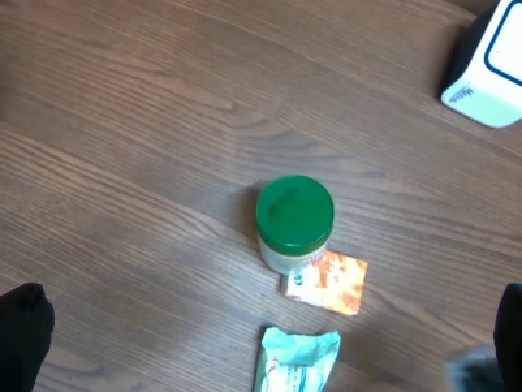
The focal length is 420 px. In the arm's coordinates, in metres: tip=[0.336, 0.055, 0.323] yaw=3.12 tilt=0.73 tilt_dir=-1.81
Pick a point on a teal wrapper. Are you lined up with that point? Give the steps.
Teal wrapper: pixel (298, 357)
Going straight down, the gripper lands at: (186, 277)
Error right in the image ~ 0.105 m
Error up in the image ~ -0.070 m
Image right, in the arm's axes = (cos(yaw), sin(yaw)) = (cos(3.12), sin(3.12)) = (-1.000, 0.022)
Image up, in the arm's axes = (-sin(yaw), cos(yaw)) = (-0.022, -1.000)
Move = error right * image right + error up * image up = 0.105 * (-1.000, 0.022) + (-0.070) * (-0.022, -1.000) = (-0.103, 0.072) m
New position = tip + move = (0.336, 0.055) + (-0.103, 0.072) = (0.233, 0.127) m
Distance to move = sqrt((-0.103)**2 + 0.072**2) = 0.126 m
Lined up (within 0.02 m)? 0.126 >= 0.02, so no
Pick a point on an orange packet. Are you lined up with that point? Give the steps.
Orange packet: pixel (324, 285)
Going straight down, the gripper lands at: (186, 277)
Error right in the image ~ 0.130 m
Error up in the image ~ -0.005 m
Image right, in the arm's axes = (cos(yaw), sin(yaw)) = (cos(3.12), sin(3.12)) = (-1.000, 0.022)
Image up, in the arm's axes = (-sin(yaw), cos(yaw)) = (-0.022, -1.000)
Move = error right * image right + error up * image up = 0.130 * (-1.000, 0.022) + (-0.005) * (-0.022, -1.000) = (-0.130, 0.008) m
New position = tip + move = (0.336, 0.055) + (-0.130, 0.008) = (0.206, 0.063) m
Distance to move = sqrt((-0.130)**2 + 0.008**2) = 0.130 m
Lined up (within 0.02 m)? 0.130 >= 0.02, so no
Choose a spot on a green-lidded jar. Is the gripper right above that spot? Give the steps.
Green-lidded jar: pixel (296, 205)
Going straight down, the gripper lands at: (186, 277)
Error right in the image ~ 0.084 m
Error up in the image ~ 0.062 m
Image right, in the arm's axes = (cos(yaw), sin(yaw)) = (cos(3.12), sin(3.12)) = (-1.000, 0.022)
Image up, in the arm's axes = (-sin(yaw), cos(yaw)) = (-0.022, -1.000)
Move = error right * image right + error up * image up = 0.084 * (-1.000, 0.022) + 0.062 * (-0.022, -1.000) = (-0.085, -0.060) m
New position = tip + move = (0.336, 0.055) + (-0.085, -0.060) = (0.251, -0.005) m
Distance to move = sqrt((-0.085)**2 + (-0.060)**2) = 0.104 m
Lined up (within 0.02 m)? 0.104 >= 0.02, so no
